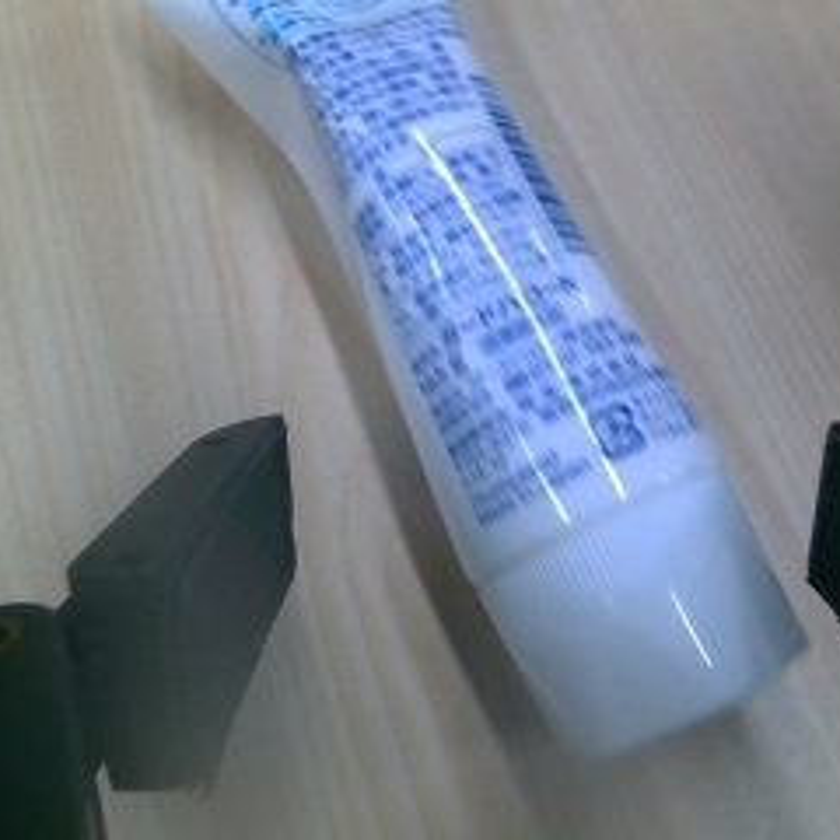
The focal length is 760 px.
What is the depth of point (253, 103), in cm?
12.8
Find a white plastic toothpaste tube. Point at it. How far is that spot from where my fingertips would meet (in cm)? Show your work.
Where the fingertips would meet: pixel (545, 463), depth ≈ 11.2 cm
White plastic toothpaste tube: pixel (607, 547), depth ≈ 8.9 cm
Ahead = object depth − fingertip depth = 8.9 − 11.2 = -2.3 cm
Right of the fingertips ≈ 0.5 cm
Down from the fingertips ≈ 0.9 cm
Straight-line distance = √(ahead² + right² + down²) = √((-2.3)² + 0.5² + 0.9²) = 2.5 cm
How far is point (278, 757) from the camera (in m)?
0.119
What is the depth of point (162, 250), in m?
0.141
